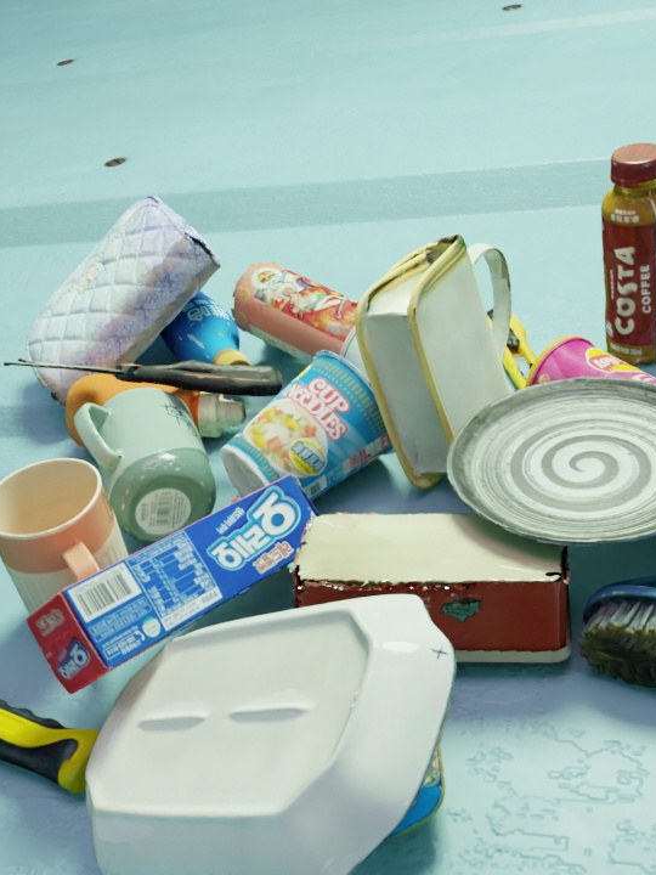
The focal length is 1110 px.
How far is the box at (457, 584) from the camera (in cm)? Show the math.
Opposite edges: (294, 587), (568, 587)
Actual size across the line of sight ≈ 17.2 cm
Apparent size = 568 − 294 = 274 px
Distance = focal length × actual size ÷ apparent size = 1110 × 17.2 ÷ 274 = 69.7 cm
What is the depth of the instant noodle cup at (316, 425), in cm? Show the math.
Opposite edges: (229, 478), (371, 389)
Actual size across the line of sight ≈ 12.7 cm
Apparent size = √((371 − 229)² + (478 − 389)²) = 168 px
Distance = focal length × actual size ÷ apparent size = 1110 × 12.7 ÷ 168 = 83.9 cm
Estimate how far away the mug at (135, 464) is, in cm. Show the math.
Opposite edges: (116, 394), (181, 529)
Actual size across the line of sight ≈ 11.4 cm
Apparent size = √((181 − 116)² + (529 − 394)²) = 150 px
Distance = focal length × actual size ÷ apparent size = 1110 × 11.4 ÷ 150 = 84.4 cm
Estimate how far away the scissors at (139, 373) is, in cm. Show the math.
Opposite edges: (5, 363), (283, 384)
Actual size across the line of sight ≈ 22.2 cm
Apparent size = √((283 − 5)² + (384 − 363)²) = 279 px
Distance = focal length × actual size ÷ apparent size = 1110 × 22.2 ÷ 279 = 88.3 cm
